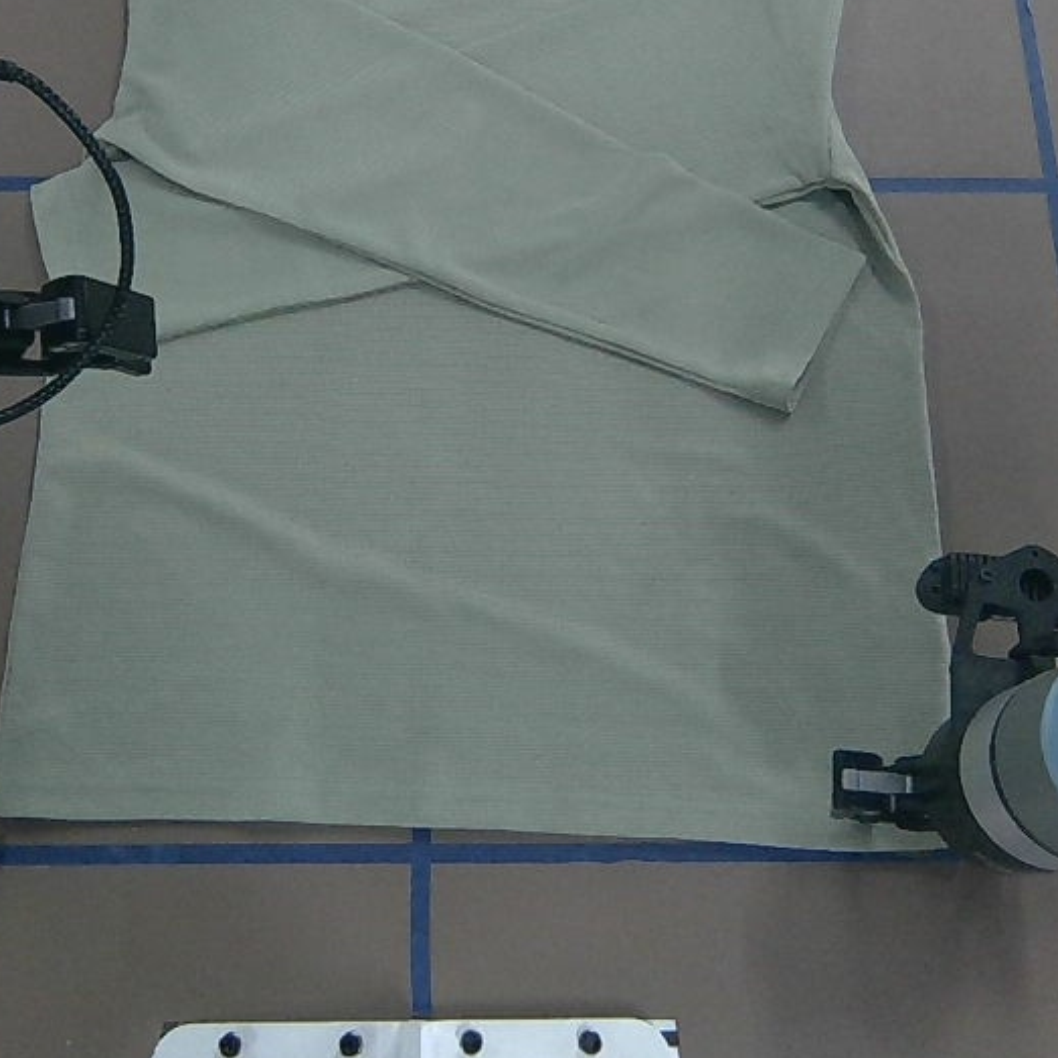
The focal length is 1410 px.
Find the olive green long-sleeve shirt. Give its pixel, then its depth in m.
(490, 326), 0.865 m
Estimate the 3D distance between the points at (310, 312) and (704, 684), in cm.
31.8
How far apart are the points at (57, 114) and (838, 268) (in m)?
0.51
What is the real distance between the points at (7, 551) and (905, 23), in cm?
66.3
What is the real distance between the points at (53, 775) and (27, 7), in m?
0.50
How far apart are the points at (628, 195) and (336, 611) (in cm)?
31.2
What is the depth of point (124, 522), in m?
0.82
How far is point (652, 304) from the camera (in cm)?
86.4
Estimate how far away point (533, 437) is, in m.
0.84
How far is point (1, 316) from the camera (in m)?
0.56
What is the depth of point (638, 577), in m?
0.81
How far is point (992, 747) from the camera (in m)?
0.56
